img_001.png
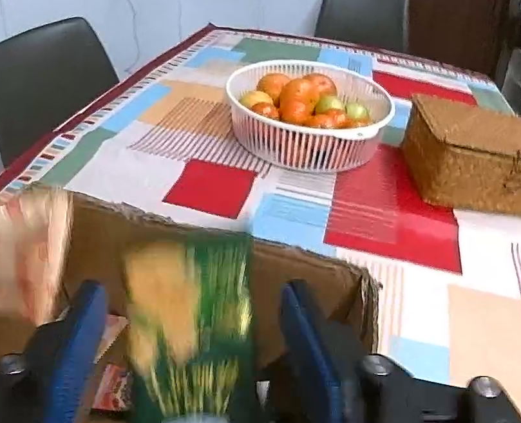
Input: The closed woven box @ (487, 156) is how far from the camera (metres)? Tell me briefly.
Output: Depth: 0.450 m.
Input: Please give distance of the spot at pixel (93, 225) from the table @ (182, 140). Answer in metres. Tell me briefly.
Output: Somewhere around 0.360 m.
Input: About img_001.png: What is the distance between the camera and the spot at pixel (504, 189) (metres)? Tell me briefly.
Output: Close to 0.474 m.
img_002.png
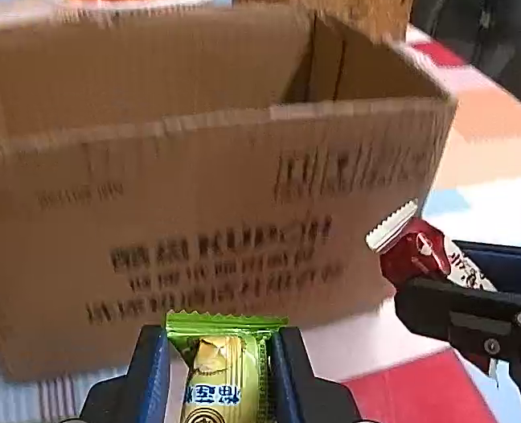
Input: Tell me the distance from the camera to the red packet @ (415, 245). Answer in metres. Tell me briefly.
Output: Estimated at 0.140 m.
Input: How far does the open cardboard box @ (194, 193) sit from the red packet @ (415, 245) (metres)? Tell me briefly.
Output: 0.092 m or so.
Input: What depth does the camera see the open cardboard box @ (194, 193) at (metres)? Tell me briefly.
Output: Approximately 0.195 m.
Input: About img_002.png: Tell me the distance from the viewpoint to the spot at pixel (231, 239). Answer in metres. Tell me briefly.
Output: 0.218 m, roughly.
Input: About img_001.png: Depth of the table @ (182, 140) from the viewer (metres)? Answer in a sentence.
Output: I'd estimate 0.581 m.
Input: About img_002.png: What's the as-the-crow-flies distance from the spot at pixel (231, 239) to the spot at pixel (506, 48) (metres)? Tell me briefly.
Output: Around 1.811 m, point to point.
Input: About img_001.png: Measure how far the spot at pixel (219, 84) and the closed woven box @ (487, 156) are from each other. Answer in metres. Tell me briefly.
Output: 0.518 m
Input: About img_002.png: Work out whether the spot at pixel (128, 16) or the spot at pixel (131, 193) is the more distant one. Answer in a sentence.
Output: The spot at pixel (128, 16) is more distant.
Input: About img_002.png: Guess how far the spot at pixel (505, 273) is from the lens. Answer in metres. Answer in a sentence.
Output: It's 0.152 m away.
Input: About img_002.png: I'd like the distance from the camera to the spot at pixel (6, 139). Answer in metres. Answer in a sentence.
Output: The camera is 0.291 m from the spot at pixel (6, 139).
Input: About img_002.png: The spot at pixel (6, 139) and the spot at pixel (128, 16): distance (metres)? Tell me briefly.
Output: Looks like 0.113 m.
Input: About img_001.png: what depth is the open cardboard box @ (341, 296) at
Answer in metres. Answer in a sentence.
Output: I'd estimate 0.223 m.
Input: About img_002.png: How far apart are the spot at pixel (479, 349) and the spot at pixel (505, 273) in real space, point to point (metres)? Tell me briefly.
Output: Around 0.039 m, point to point.
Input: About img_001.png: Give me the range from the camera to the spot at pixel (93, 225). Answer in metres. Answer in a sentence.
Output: It's 0.241 m away.
